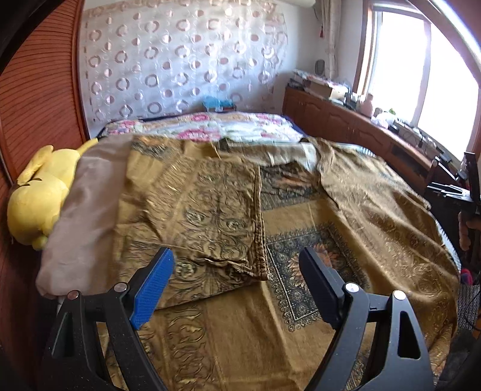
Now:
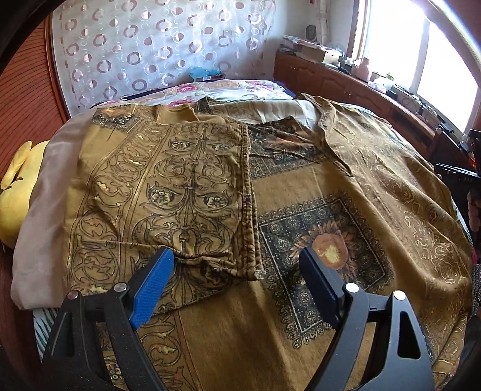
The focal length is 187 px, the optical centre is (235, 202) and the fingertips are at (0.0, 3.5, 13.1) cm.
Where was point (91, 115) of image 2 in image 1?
[127, 139]
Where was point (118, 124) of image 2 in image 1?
[155, 154]
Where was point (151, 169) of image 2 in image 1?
[186, 195]
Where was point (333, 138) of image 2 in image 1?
[328, 178]
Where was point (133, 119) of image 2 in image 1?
[167, 151]
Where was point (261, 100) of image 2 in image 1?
[271, 142]
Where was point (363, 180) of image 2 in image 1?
[349, 213]
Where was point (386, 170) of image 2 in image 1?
[372, 205]
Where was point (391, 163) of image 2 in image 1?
[378, 198]
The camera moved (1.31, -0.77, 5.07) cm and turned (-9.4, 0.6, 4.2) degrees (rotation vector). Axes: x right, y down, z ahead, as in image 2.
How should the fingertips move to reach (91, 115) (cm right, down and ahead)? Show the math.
Match in image 1: (127, 139)
Lens distortion: too large to triangulate
Depth by eye: about 17.2 cm
Right of the camera: about -19.2 cm
Down from the camera: about -11.6 cm
Offset = (right, down, depth) - fingertips = (-19.2, -11.6, 17.2) - (0.0, 3.5, 13.1) = (-19.2, -15.1, 4.1) cm
Would the fingertips close on that exact spot? no
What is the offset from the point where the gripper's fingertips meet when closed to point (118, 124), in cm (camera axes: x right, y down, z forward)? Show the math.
Match in image 1: (155, 154)
Lens distortion: too large to triangulate
Depth by eye: about 16.0 cm
Right of the camera: about -12.7 cm
Down from the camera: about -8.4 cm
Offset = (right, down, depth) - fingertips = (-12.7, -8.4, 16.0) - (0.0, 3.5, 13.1) = (-12.7, -11.9, 2.9) cm
Would the fingertips close on that exact spot? no
